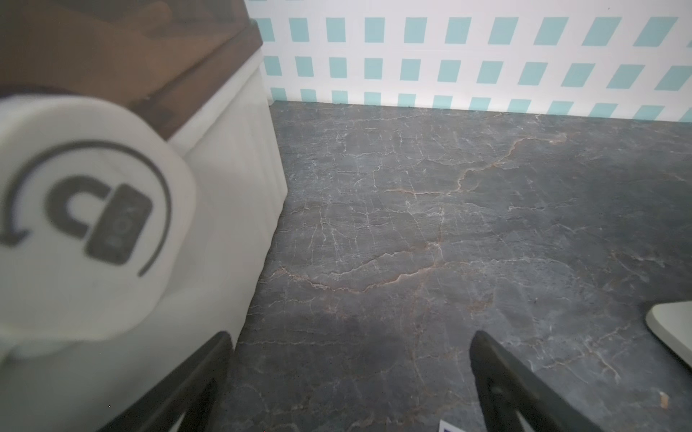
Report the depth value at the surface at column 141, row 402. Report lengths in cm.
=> About 6 centimetres.
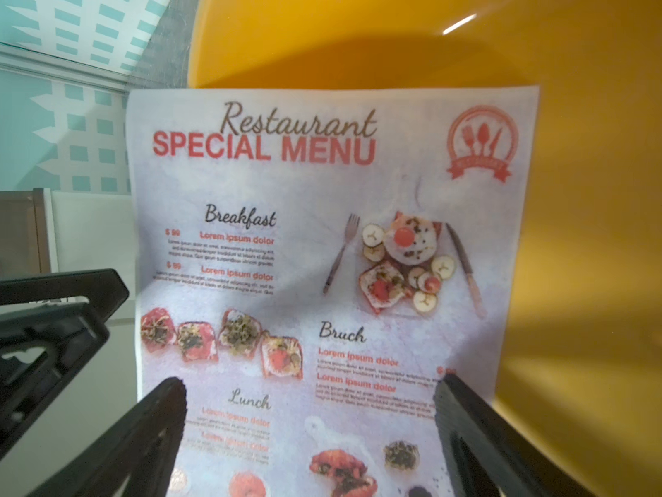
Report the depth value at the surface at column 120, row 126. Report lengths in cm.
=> About 61 centimetres.
